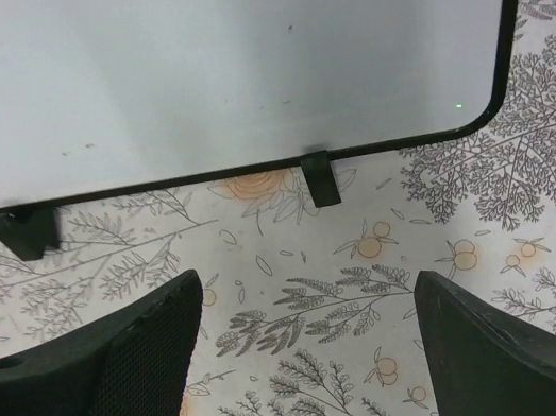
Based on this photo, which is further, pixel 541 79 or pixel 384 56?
pixel 541 79

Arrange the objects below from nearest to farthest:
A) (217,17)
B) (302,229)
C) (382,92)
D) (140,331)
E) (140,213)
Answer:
(140,331) < (217,17) < (382,92) < (302,229) < (140,213)

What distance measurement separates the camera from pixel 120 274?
25.7 cm

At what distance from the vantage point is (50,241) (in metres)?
0.265

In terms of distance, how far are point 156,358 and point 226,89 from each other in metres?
0.113

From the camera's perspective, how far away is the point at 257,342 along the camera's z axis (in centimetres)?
23.7

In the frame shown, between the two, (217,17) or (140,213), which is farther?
(140,213)

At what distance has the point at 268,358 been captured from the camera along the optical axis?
0.235 m

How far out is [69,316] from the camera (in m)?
0.261

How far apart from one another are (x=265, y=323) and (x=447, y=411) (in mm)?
135

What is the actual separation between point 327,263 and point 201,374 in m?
0.089

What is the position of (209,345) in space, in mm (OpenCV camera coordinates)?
(-35, 73, 242)

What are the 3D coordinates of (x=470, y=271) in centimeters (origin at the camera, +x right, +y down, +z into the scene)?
(9.5, 3.1, 21.8)

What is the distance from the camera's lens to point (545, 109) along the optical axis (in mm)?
219

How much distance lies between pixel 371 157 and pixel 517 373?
0.559 ft

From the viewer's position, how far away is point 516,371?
0.243 feet

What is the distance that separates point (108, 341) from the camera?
8.8 centimetres

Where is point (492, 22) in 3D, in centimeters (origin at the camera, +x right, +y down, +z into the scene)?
(7.6, -6.6, 15.9)

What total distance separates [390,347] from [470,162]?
101 millimetres

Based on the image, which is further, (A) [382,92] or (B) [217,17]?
(A) [382,92]

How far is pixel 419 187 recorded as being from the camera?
0.749 ft

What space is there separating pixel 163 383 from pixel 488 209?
0.577 feet

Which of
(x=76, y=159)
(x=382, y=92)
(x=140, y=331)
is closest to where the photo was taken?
(x=140, y=331)
